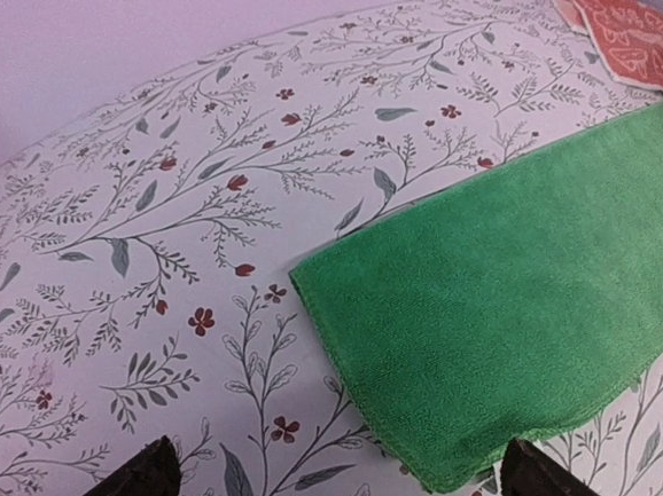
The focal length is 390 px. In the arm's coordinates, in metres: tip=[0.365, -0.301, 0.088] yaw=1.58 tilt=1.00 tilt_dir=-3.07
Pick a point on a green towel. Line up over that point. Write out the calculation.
Green towel: at (489, 315)
Going straight down, the gripper lands at: (357, 475)
Error right in the picture ~ 0.069 m
Error up in the picture ~ 0.074 m
Picture right, in the arm's axes = (cos(yaw), sin(yaw)) = (cos(1.58), sin(1.58)) = (-0.009, 1.000)
Picture up, in the arm's axes = (-sin(yaw), cos(yaw)) = (-1.000, -0.009)
Move = error right * picture right + error up * picture up = 0.069 * (-0.009, 1.000) + 0.074 * (-1.000, -0.009) = (-0.075, 0.068) m
Target = tip + move = (0.365, -0.301) + (-0.075, 0.068) = (0.290, -0.233) m
Length of the move = sqrt((-0.075)**2 + 0.068**2) = 0.101 m
Lined up before moving (within 0.02 m)? 0.101 >= 0.02, so no
